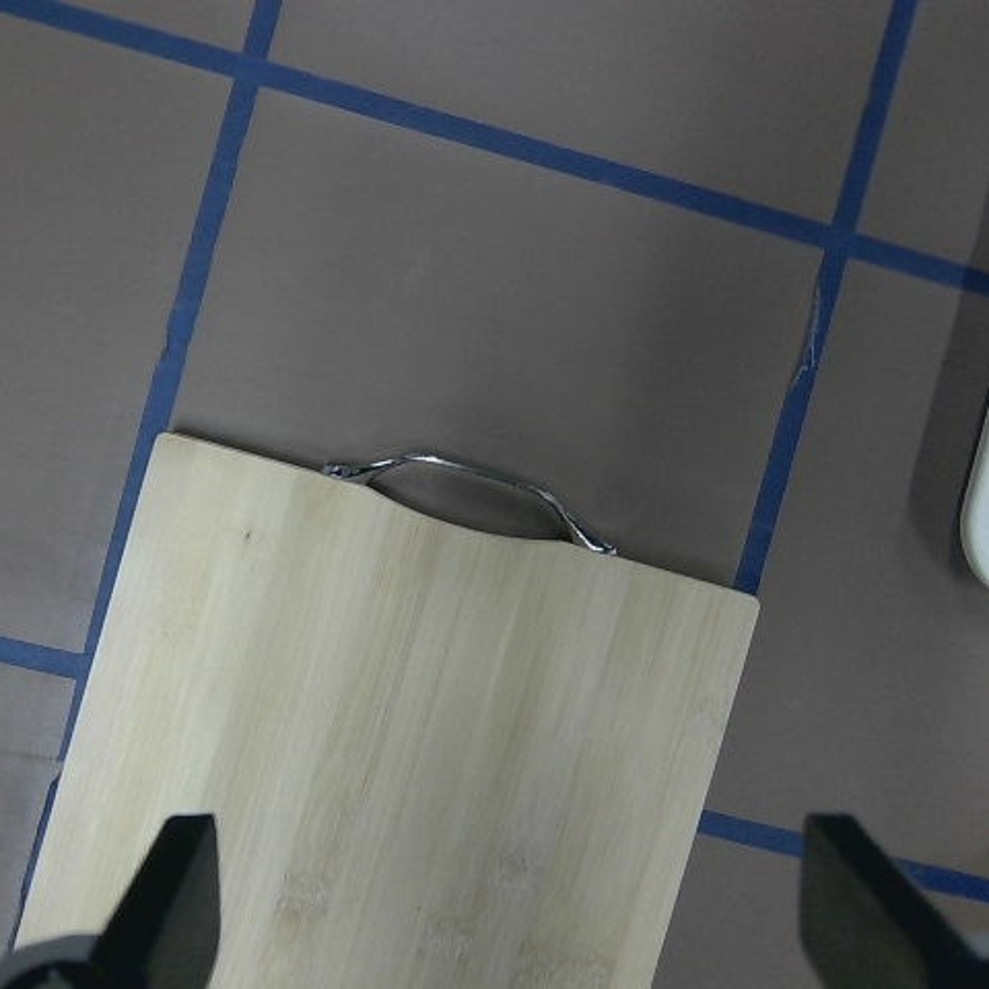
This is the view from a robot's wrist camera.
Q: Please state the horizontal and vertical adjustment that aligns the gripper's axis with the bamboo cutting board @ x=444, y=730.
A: left by 0.3 in / down by 2.2 in
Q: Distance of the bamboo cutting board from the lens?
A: 14.5 in
